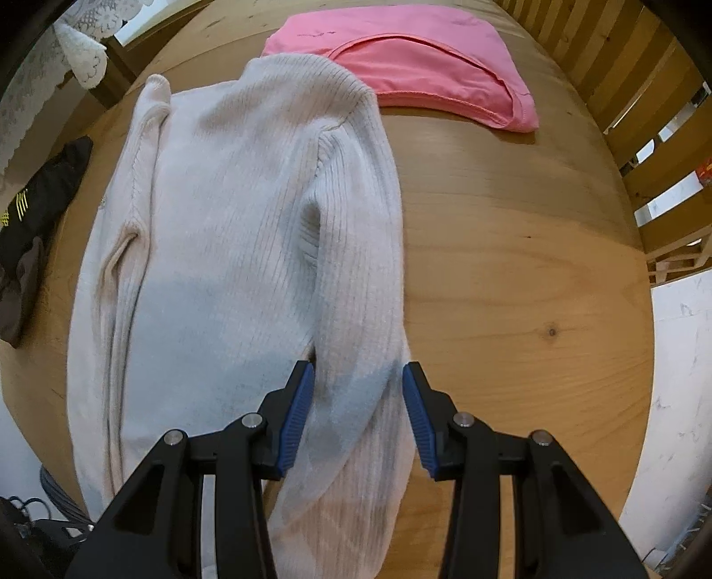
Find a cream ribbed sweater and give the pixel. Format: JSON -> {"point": [222, 231]}
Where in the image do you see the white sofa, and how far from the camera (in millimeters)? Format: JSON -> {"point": null, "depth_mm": null}
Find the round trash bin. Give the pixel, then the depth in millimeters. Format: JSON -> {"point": null, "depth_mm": null}
